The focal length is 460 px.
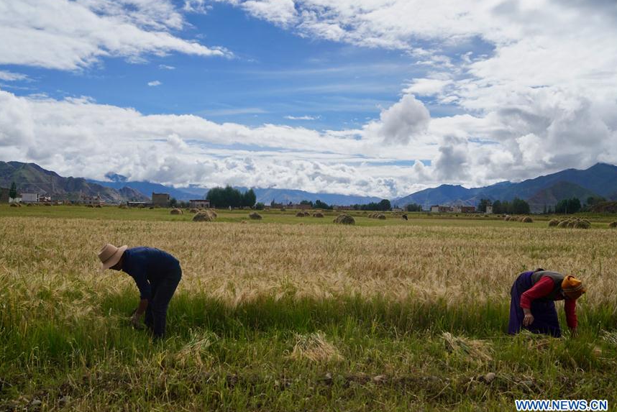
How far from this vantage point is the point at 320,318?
25.7 ft

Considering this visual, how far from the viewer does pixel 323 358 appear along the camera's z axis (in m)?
5.97

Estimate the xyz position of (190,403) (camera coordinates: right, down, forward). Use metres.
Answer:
(-1.29, 2.18, 5.00)

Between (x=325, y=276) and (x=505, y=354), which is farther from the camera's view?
(x=325, y=276)

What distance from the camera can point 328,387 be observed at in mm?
5317

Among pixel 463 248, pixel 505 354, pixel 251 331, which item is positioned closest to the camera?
pixel 505 354

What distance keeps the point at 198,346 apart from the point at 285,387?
155cm

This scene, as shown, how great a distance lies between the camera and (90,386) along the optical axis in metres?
5.27

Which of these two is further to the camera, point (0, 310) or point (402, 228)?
point (402, 228)

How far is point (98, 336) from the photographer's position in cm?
644

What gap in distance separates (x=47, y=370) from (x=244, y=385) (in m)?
2.60

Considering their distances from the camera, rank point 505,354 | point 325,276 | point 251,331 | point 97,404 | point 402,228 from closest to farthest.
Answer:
point 97,404 < point 505,354 < point 251,331 < point 325,276 < point 402,228

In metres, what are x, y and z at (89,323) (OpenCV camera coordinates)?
(-3.25, 1.74, 6.74)

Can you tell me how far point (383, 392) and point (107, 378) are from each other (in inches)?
129

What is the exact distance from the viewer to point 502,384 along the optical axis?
5.63 m

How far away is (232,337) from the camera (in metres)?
7.05

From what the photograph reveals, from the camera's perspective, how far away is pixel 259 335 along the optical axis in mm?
7155

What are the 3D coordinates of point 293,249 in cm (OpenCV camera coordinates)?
(-59, 169, 1747)

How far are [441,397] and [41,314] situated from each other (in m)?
5.89

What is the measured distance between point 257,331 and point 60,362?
2.77m

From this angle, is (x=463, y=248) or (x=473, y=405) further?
(x=463, y=248)

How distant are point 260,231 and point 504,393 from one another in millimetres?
24169

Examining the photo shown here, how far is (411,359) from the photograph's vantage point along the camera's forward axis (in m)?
6.11
